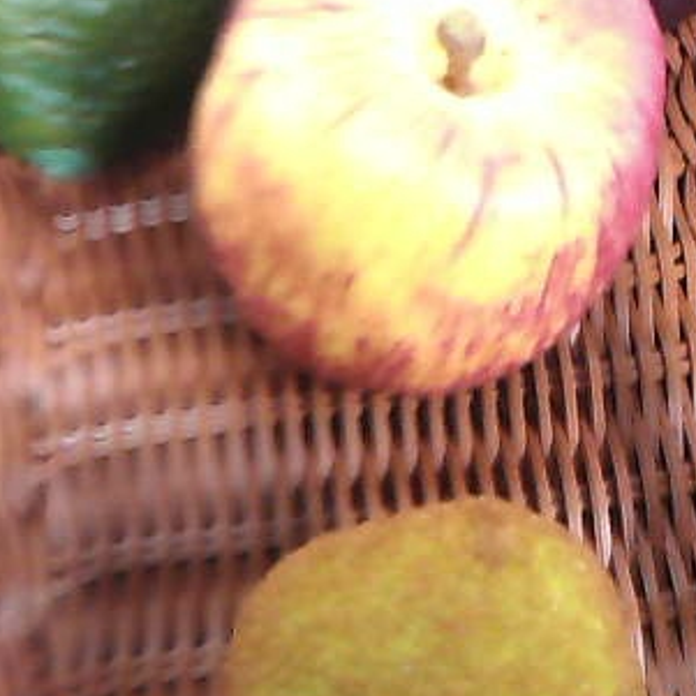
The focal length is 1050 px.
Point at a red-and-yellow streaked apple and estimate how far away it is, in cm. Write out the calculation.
Pixel: (428, 153)
Opposite edges: (193, 168), (657, 168)
Apparent size = 657 - 193 = 464 px
Actual size ≈ 6.7 cm
Distance from the camera = focal length · actual size / apparent size = 1050 · 6.7 / 464 = 15.2 cm
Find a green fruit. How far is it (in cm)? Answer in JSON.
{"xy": [61, 40], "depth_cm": 16.5}
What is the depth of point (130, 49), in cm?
16.9
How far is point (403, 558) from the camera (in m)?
0.12
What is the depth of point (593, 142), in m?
0.14
